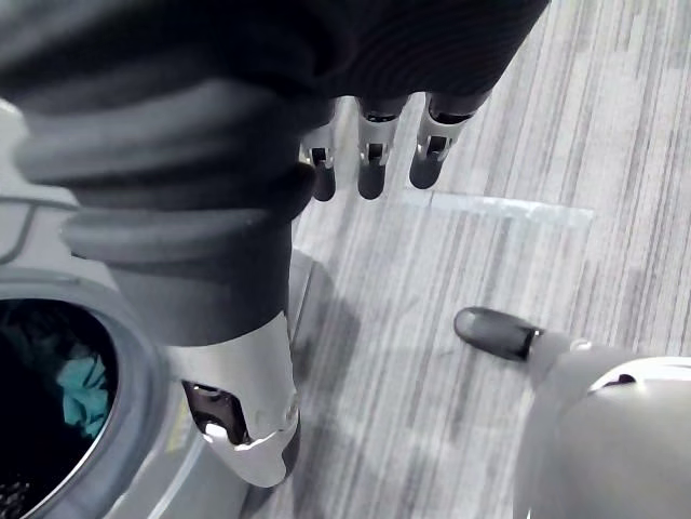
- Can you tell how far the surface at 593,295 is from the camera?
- 51.8 cm
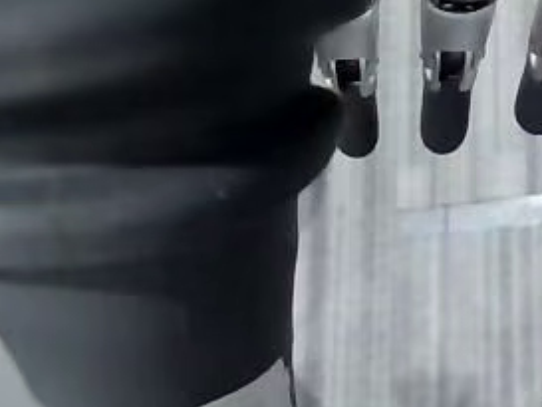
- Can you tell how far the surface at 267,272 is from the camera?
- 6.7 cm
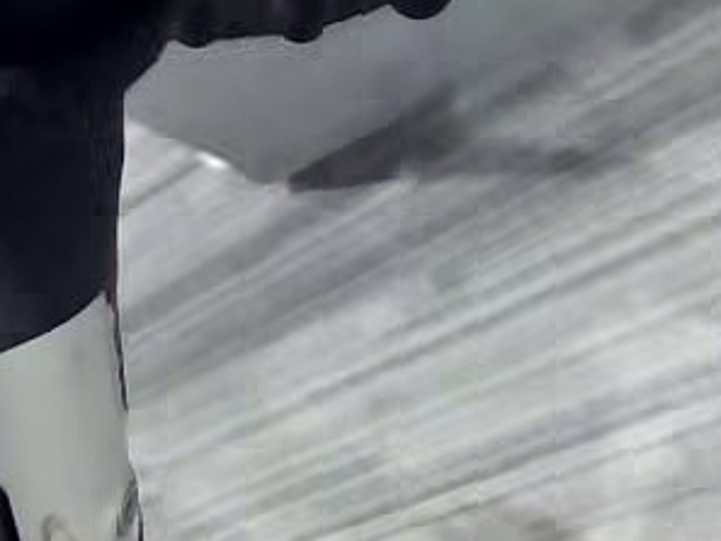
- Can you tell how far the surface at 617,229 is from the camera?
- 64.2 cm
